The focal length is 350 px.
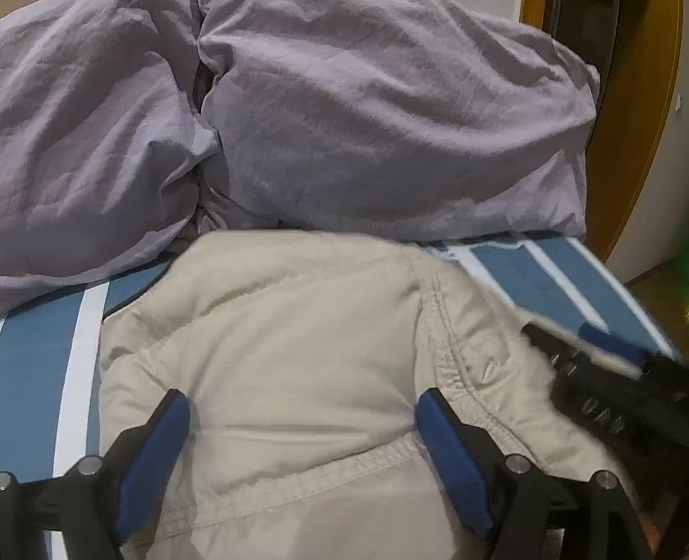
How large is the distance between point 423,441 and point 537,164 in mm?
429

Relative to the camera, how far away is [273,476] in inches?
3.63

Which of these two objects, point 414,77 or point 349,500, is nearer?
point 349,500

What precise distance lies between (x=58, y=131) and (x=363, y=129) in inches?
10.48

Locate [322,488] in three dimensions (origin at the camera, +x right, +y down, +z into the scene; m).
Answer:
(-0.005, 0.062, 0.091)

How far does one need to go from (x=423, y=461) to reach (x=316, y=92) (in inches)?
10.62

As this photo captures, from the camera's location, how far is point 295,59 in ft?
0.82

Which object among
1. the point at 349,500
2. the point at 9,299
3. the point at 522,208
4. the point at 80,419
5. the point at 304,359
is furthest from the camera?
the point at 522,208

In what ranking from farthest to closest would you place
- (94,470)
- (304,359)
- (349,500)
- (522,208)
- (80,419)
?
(522,208)
(80,419)
(304,359)
(349,500)
(94,470)

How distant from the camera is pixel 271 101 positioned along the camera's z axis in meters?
0.26

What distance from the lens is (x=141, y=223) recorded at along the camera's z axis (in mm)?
283

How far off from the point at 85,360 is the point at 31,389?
5.7 centimetres

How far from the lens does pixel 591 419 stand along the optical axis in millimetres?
108

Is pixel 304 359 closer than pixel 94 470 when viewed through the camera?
No

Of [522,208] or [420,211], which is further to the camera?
[522,208]

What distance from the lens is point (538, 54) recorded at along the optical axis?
1.187 ft

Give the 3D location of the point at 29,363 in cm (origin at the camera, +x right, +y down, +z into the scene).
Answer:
(-26.4, 6.5, 19.6)

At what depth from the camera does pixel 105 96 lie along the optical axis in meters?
0.22

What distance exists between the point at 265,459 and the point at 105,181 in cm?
27.3

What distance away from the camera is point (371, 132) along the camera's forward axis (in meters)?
0.28

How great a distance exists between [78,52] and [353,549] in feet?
1.20

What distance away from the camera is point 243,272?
0.13 meters

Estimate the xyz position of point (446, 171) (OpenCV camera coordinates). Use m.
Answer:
(0.104, -0.110, 0.330)
